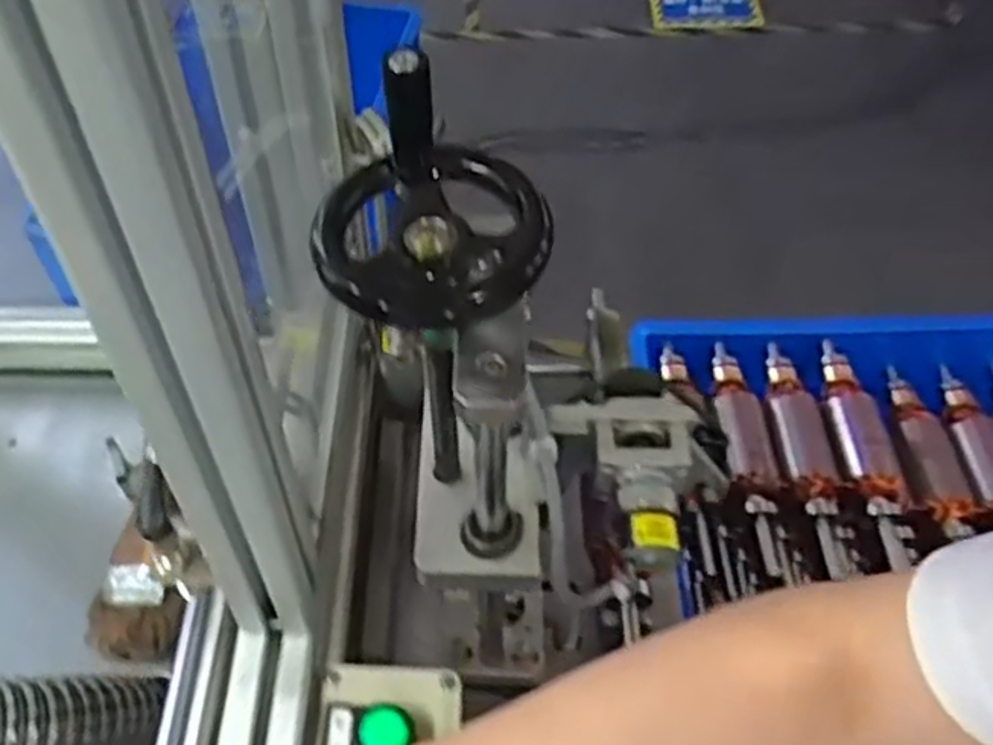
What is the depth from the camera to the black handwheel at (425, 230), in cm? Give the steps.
Edge pixels: (428, 56), (325, 287)
Real size parallel to the image plane ≈ 9.8 cm
Size in the image = sqrt((428 - 325)^2 + (287 - 56)^2) = 253 px
Focal length ≈ 930 px
Depth = focal length * real size / size in the image = 930 * 9.8 / 253 = 36.0 cm
